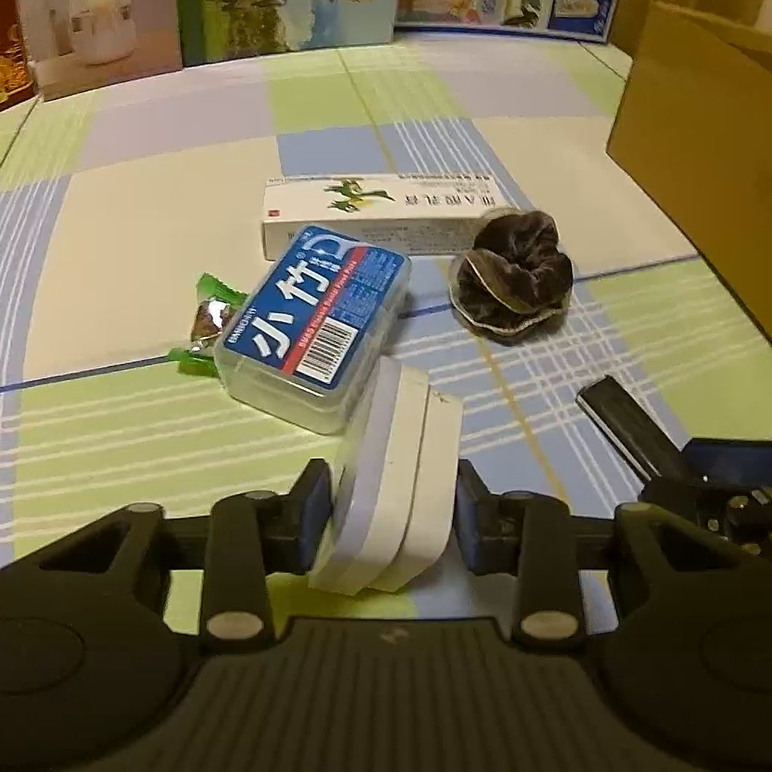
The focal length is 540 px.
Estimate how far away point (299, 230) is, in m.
0.238
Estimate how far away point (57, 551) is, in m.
0.072
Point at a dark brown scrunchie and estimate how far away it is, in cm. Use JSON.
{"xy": [513, 282], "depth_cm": 23.5}
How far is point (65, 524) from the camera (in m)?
0.171
